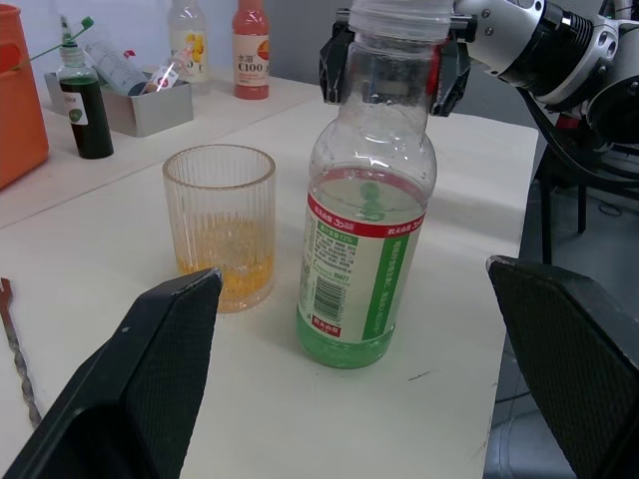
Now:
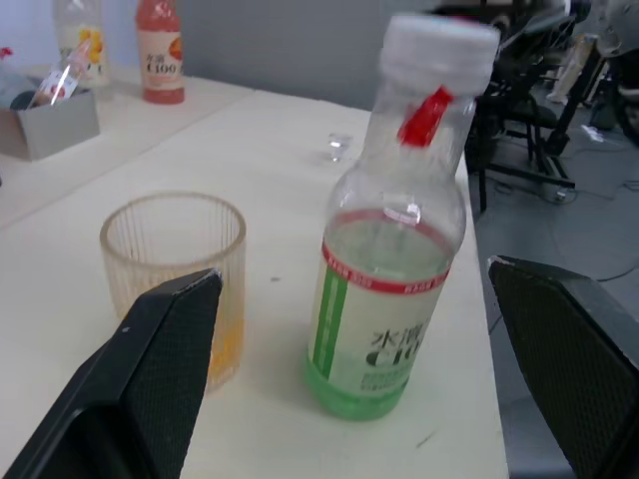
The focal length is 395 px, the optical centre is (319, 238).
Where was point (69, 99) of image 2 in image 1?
[171, 88]
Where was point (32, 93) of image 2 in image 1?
[144, 83]
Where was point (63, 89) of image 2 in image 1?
[167, 80]
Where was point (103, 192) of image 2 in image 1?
hidden
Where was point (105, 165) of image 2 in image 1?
[191, 144]
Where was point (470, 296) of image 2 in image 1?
hidden
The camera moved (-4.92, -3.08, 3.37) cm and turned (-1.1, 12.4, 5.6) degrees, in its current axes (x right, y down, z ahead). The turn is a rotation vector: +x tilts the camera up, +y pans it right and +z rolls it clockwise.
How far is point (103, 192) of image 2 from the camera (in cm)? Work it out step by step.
Match in image 1: hidden, so can't triangulate
Depth by eye ≈ 38.7 cm
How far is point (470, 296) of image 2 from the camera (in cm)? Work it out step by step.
Match in image 1: hidden, so can't triangulate
Depth by eye ≈ 31.8 cm
